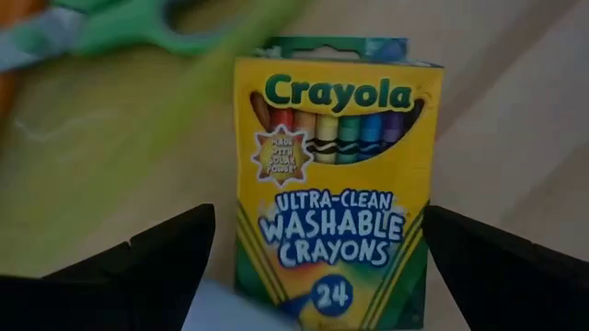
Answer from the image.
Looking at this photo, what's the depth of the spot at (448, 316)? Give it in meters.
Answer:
~0.138 meters
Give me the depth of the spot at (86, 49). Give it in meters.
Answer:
~0.117 meters
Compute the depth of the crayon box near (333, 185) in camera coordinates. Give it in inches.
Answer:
~4.2 inches
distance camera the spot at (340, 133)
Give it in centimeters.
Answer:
~10.4 centimeters
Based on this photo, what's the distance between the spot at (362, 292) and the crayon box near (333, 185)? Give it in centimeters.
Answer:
~4.2 centimeters
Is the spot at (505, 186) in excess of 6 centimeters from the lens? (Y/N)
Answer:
Y
